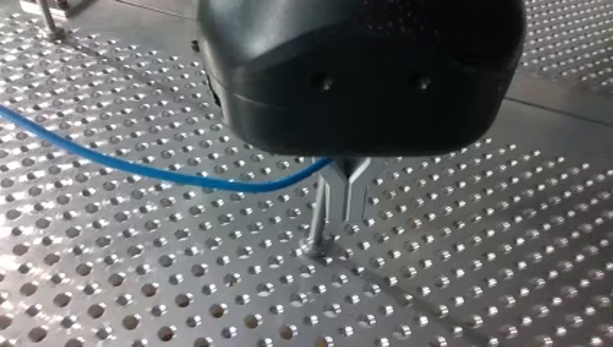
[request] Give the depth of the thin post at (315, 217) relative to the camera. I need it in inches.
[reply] I'd estimate 9.9 inches.
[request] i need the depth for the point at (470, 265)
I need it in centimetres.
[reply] Around 28.1 centimetres.
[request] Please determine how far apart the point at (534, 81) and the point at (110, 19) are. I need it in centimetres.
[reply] Approximately 41.8 centimetres.
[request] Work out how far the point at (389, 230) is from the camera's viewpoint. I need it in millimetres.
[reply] The camera is 291 millimetres from the point at (389, 230).
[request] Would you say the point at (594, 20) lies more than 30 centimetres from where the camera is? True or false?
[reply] true
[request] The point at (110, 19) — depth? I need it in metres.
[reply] Maybe 0.425 metres.
